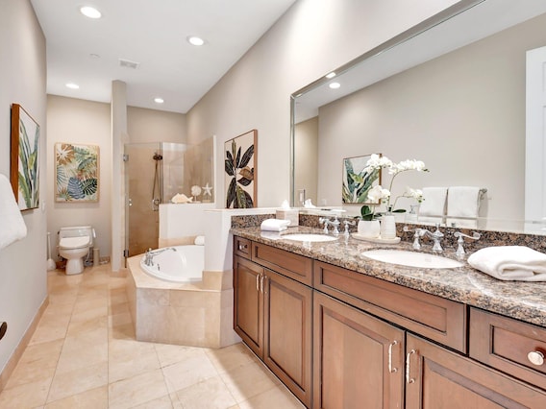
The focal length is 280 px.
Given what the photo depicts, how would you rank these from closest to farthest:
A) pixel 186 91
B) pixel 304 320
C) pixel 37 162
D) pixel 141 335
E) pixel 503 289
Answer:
1. pixel 503 289
2. pixel 304 320
3. pixel 141 335
4. pixel 37 162
5. pixel 186 91

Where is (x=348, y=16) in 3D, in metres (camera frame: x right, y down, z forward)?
(0.50, -1.24, 1.85)

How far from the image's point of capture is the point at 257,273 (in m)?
1.84

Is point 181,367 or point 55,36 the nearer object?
point 181,367

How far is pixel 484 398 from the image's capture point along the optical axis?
0.71 m

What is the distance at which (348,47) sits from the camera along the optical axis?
6.12 ft

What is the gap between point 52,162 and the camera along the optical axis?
459 centimetres

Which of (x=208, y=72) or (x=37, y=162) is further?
(x=208, y=72)

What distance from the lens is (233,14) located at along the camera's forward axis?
8.27 ft

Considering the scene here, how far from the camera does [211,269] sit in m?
2.18

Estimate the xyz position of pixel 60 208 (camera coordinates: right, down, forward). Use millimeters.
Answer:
(-3313, 69, 4615)

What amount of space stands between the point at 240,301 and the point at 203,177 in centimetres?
258

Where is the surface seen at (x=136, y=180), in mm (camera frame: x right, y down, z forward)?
(-1962, -355, 4231)

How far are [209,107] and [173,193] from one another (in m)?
1.38

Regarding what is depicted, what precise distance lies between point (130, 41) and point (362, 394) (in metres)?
3.58

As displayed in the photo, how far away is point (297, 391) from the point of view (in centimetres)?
145

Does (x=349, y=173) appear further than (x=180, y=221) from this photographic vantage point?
No

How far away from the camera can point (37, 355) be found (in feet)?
6.93

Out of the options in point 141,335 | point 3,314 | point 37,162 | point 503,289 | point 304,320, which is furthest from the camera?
point 37,162

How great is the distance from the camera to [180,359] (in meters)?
2.04

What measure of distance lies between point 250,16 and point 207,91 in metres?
1.92

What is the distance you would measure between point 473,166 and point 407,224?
433 millimetres

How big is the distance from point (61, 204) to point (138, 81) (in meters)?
2.34
